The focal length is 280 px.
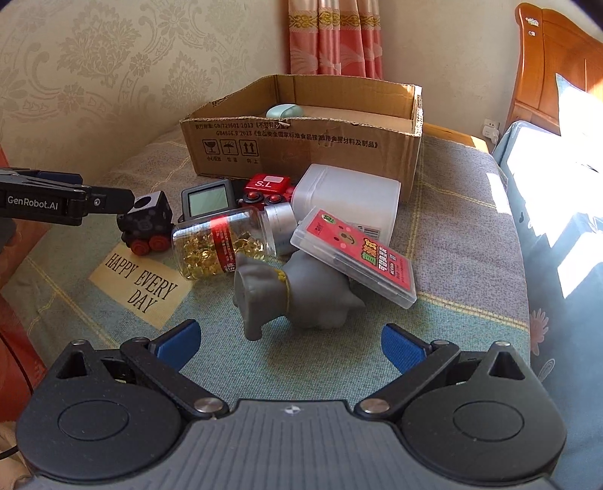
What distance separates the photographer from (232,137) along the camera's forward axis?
271mm

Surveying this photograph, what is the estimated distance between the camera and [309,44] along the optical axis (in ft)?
2.410

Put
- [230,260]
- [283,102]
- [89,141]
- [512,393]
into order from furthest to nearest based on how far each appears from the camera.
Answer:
[283,102] → [89,141] → [230,260] → [512,393]

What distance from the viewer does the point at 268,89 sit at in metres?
0.432

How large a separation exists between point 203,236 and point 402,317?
0.153 metres

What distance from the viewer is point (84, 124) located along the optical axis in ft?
0.985

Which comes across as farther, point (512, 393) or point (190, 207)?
point (190, 207)

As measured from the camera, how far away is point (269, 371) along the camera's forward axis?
0.163 m

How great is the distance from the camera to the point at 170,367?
0.068 m

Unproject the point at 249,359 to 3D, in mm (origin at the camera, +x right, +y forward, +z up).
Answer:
(-33, 169, -74)

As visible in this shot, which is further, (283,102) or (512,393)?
(283,102)

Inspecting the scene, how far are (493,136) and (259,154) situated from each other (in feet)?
4.626

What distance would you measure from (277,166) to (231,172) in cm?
6.2

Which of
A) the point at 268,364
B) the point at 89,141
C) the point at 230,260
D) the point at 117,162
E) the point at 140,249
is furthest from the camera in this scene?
the point at 117,162

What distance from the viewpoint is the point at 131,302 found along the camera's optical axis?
0.662ft

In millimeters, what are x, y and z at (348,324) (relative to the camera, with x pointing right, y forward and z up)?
(33, 184, -54)

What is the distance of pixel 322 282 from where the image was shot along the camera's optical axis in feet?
0.530

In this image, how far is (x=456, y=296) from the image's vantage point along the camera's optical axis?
0.194 metres

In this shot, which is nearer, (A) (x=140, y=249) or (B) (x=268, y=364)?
(B) (x=268, y=364)

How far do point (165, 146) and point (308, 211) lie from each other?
0.302 m

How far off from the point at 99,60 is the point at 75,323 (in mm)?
383

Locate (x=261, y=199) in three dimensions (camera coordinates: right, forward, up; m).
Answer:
(-0.034, 0.241, 0.039)

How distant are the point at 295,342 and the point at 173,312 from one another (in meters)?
0.098
